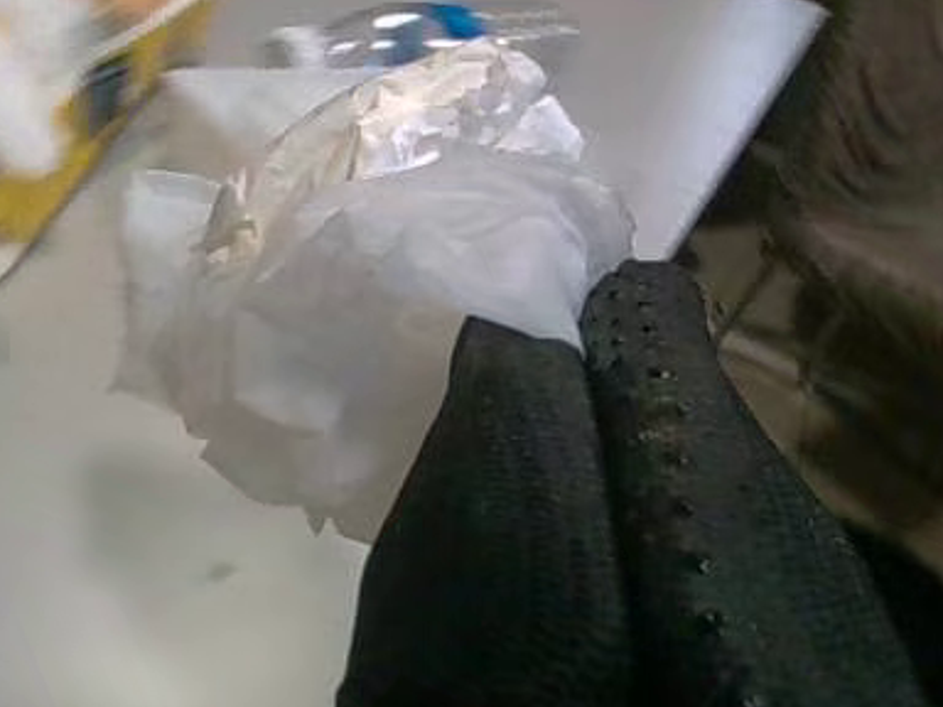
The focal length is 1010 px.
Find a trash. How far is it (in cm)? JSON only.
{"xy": [303, 285], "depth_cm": 10.1}
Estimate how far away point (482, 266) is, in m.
0.09
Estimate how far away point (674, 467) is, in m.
0.07
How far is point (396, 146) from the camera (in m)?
0.12
